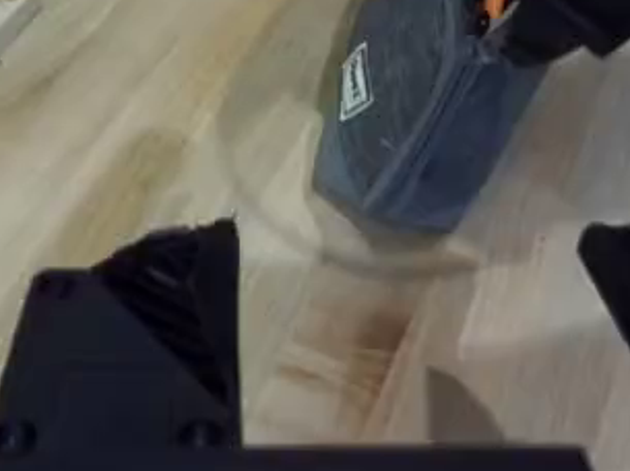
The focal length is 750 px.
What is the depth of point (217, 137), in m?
0.402
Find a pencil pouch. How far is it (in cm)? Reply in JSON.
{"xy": [434, 96], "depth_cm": 31.8}
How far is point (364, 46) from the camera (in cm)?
36.5
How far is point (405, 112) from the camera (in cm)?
32.6
